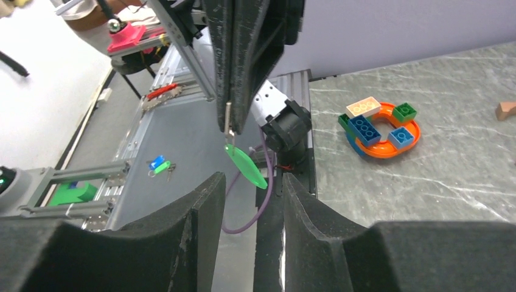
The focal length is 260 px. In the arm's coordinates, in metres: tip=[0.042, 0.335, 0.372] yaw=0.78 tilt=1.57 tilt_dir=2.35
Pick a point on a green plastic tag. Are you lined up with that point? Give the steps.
Green plastic tag: pixel (246, 165)
Spot straight below the gripper: below the picture
Gap right in the picture ≈ -0.007 m
Gap up in the picture ≈ 0.016 m
Picture right, in the arm's axes = (cos(yaw), sin(yaw)) = (cos(0.78), sin(0.78)) = (0.711, 0.703)
Picture up, in the arm's axes = (-sin(yaw), cos(yaw)) = (-0.703, 0.711)
Move = gap right × picture right + gap up × picture up = -0.007 × (0.711, 0.703) + 0.016 × (-0.703, 0.711) = (-0.016, 0.006) m
Target = tip + move = (0.042, 0.335) + (-0.016, 0.006) = (0.026, 0.341) m
Distance to move = √((-0.016)² + 0.006²) = 0.017 m
Lined up (within 0.02 m)? 0.017 < 0.02, so yes
